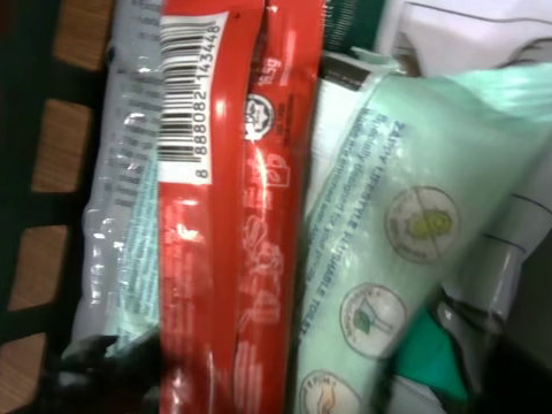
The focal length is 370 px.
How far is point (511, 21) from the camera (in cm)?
8.3
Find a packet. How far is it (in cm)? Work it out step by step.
Location: (193, 50)
Opposite edges: (158, 205), (241, 207)
Size in pixels = √((241 - 158)² + (207 - 205)²) = 83 px
Real size ≈ 1.5 cm
Distance = focal length · real size / size in pixels = 370 · 1.5 / 83 = 6.7 cm
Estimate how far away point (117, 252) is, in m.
0.111
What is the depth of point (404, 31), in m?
0.090
